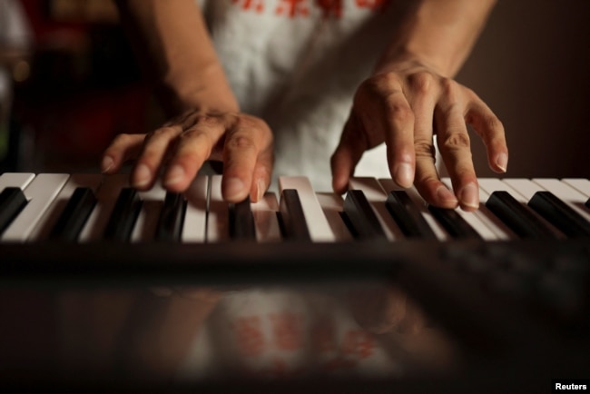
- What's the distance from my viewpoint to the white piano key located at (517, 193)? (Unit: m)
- roughly 0.636 m
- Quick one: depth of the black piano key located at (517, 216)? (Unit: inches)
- roughly 23.1 in
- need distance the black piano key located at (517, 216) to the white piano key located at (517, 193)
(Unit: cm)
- roughly 5.3 cm
